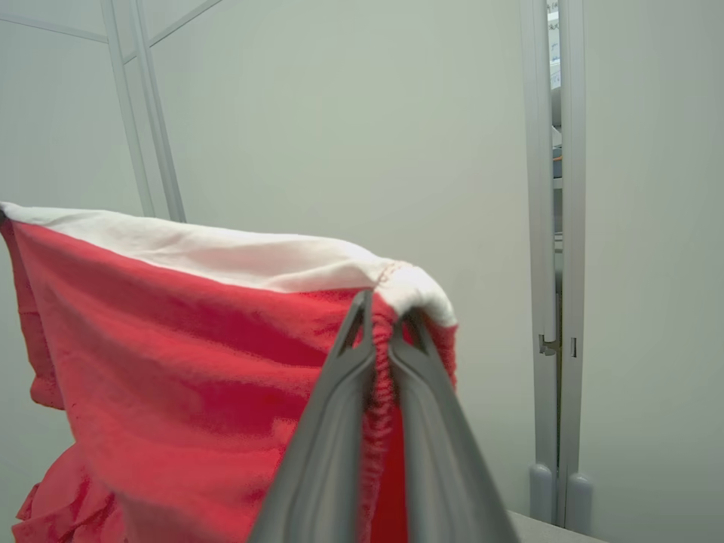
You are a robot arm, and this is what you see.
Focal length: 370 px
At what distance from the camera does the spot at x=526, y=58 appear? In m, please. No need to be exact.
0.55 meters.
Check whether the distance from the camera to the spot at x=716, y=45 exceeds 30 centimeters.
Yes.
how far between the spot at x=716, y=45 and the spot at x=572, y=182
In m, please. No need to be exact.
0.23 meters.
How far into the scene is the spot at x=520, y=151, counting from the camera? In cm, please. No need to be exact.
59 centimeters.
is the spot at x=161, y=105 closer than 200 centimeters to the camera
Yes.
